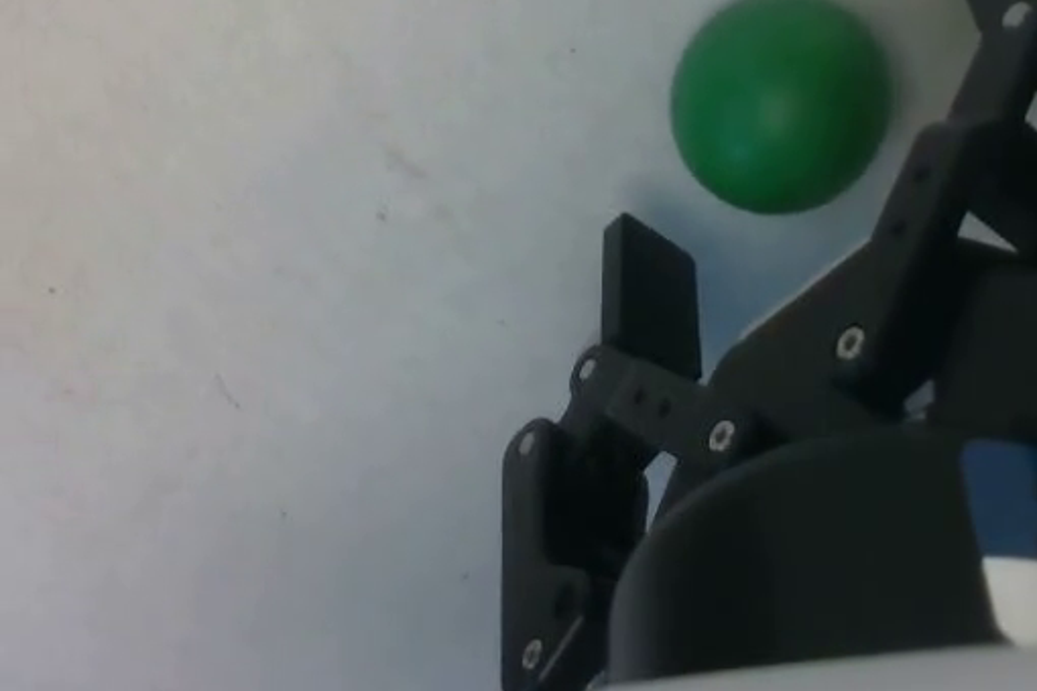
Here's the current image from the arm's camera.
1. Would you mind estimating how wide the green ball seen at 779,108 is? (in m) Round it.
0.04 metres
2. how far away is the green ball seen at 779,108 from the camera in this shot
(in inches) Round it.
9 inches
